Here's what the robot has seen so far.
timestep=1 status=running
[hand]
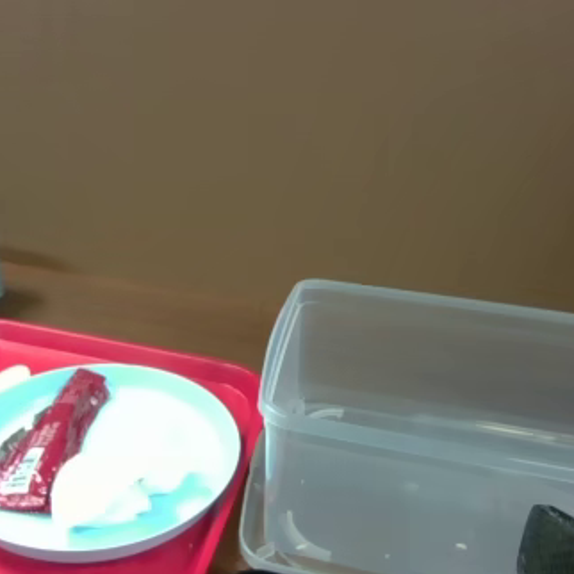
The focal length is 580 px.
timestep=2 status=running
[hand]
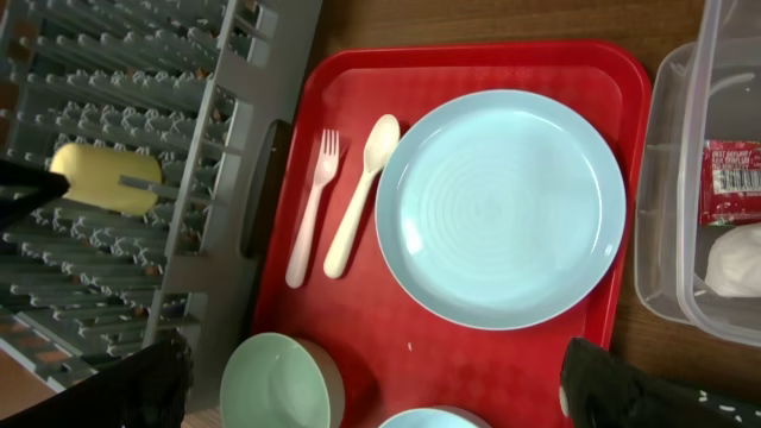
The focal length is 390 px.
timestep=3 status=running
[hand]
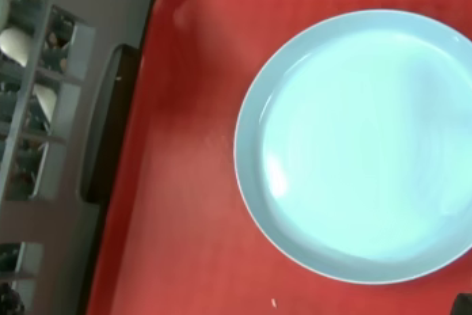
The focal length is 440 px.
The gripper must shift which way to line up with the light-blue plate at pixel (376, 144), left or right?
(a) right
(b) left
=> (a) right
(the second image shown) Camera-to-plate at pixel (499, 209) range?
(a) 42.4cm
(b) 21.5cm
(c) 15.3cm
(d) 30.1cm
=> (d) 30.1cm
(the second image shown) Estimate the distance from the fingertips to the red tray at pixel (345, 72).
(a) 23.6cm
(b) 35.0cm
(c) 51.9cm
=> (b) 35.0cm
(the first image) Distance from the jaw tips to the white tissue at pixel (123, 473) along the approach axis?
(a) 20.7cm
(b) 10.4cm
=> (a) 20.7cm
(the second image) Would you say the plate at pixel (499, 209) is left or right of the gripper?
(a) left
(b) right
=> (b) right
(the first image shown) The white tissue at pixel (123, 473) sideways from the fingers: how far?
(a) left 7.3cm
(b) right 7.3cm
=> (a) left 7.3cm
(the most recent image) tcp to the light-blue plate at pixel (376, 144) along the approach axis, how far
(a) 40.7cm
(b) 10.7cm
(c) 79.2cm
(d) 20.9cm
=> (d) 20.9cm
